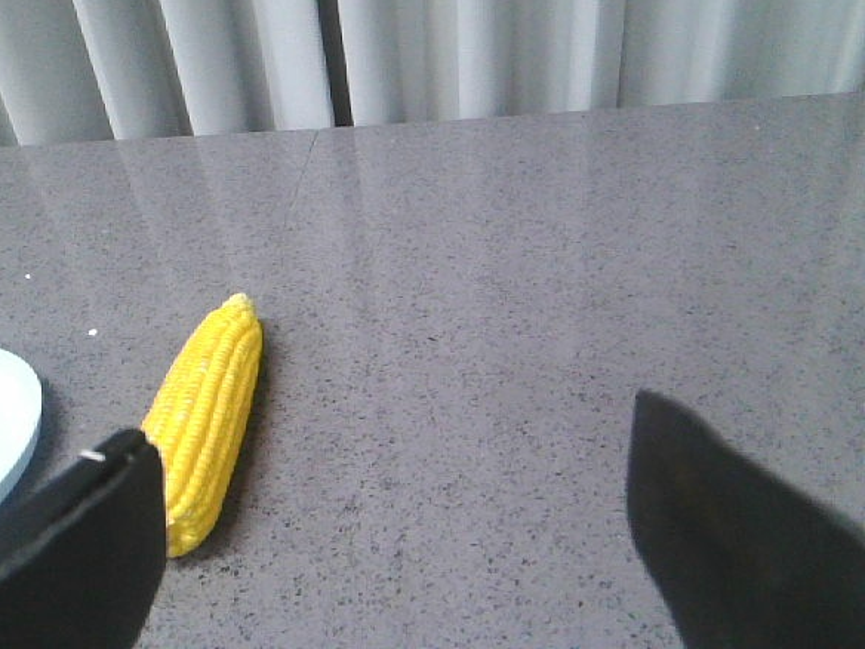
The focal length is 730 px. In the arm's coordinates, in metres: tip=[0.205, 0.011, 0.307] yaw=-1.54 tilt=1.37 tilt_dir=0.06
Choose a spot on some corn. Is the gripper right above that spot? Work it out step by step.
Corn: at (194, 423)
Going straight down, the gripper lands: below the picture
Gap right in the picture: about -0.117 m
Gap up in the picture: about 0.179 m
Picture right, in the arm's axes = (cos(yaw), sin(yaw)) = (cos(-1.54), sin(-1.54)) = (0.031, -1.000)
Picture up, in the arm's axes = (-sin(yaw), cos(yaw)) = (1.000, 0.031)
Move = gap right * picture right + gap up * picture up = -0.117 * (0.031, -1.000) + 0.179 * (1.000, 0.031) = (0.175, 0.123) m
Goal = tip + move = (0.205, 0.011) + (0.175, 0.123) = (0.380, 0.134) m
Length of the move = sqrt(0.175^2 + 0.123^2) = 0.214 m
Lined up (within 0.02 m)? 0.214 >= 0.02, so no
